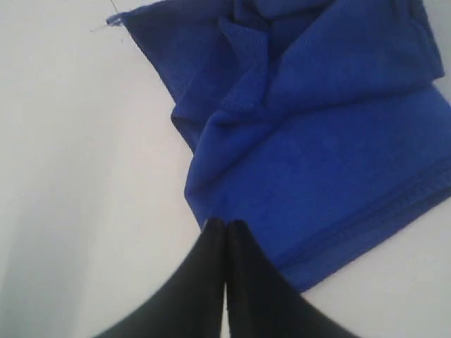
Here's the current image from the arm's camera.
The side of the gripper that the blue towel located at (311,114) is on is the right.
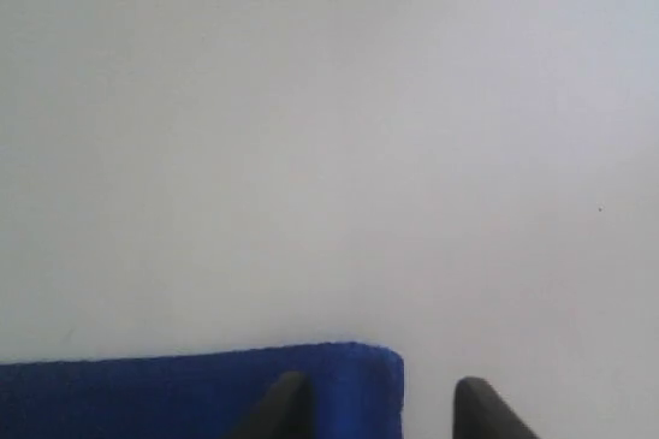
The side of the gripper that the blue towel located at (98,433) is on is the left.
